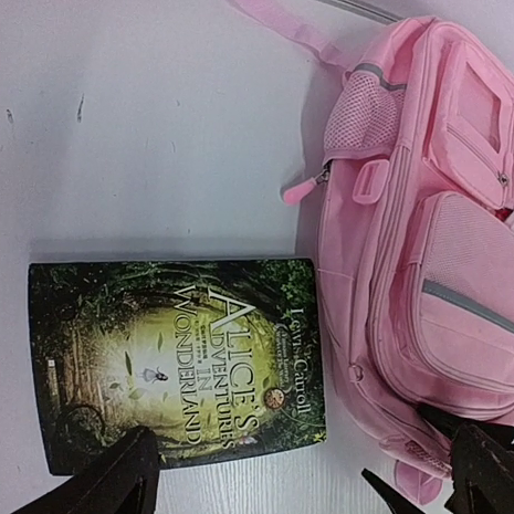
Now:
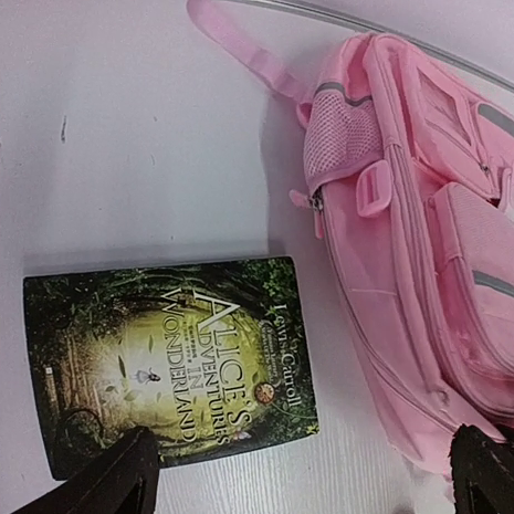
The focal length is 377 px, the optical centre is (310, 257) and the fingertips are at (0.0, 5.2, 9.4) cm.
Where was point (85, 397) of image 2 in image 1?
[88, 393]
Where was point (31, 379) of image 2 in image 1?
[32, 371]
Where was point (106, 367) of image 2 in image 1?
[112, 363]
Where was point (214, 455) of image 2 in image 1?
[218, 459]
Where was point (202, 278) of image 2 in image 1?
[218, 276]
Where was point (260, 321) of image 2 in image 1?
[275, 324]
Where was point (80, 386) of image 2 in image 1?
[83, 381]
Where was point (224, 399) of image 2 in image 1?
[233, 403]
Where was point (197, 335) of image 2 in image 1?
[209, 335]
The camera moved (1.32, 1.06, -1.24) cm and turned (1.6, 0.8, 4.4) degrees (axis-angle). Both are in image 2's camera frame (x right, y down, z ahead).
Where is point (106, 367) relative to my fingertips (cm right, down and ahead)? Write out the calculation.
In image 1: (112, 363)
Lens distortion: significant, but it mostly cancels in the depth
Corrected for the turn = (112, 363) rotated by (-1.6, -0.8, -4.4) degrees = (113, 391)
Shift in y = 391 − 367 = 24 px
Pixels from centre = 391 − 257 = 134 px
Depth = (focal length × move down − pixels from centre × move ahead) ÷ shift = (377 × 1.06 − 134 × (-1.24)) ÷ 24 = (399.62 − (-166.16)) ÷ 24 = 565.78 ÷ 24 = 23.6 cm
Right of the camera ≈ -14.6 cm
Down from the camera ≈ 7.9 cm
From the fingertips = (right, down, depth) − fingertips = (-14.6, 7.9, 23.6) − (0.0, 5.2, 9.4) = (-14.6, 2.7, 14.2) cm
Between the fingers? no
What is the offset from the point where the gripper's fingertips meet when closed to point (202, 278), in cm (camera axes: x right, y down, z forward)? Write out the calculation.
In image 1: (218, 276)
Lens distortion: small
Corrected for the turn = (218, 276) rotated by (-1.6, -0.8, -4.4) degrees = (214, 294)
Shift in y = 294 − 278 = 16 px
Pixels from centre = 294 − 257 = 37 px
Depth = (focal length × move down − pixels from centre × move ahead) ÷ shift = (377 × 1.06 − 37 × (-1.24)) ÷ 16 = (399.62 − (-45.88)) ÷ 16 = 445.5 ÷ 16 = 27.8 cm
Right of the camera ≈ -8.2 cm
Down from the camera ≈ 1.6 cm
From the fingertips = (right, down, depth) − fingertips = (-8.2, 1.6, 27.8) − (0.0, 5.2, 9.4) = (-8.2, -3.6, 18.4) cm
Between the fingers? no
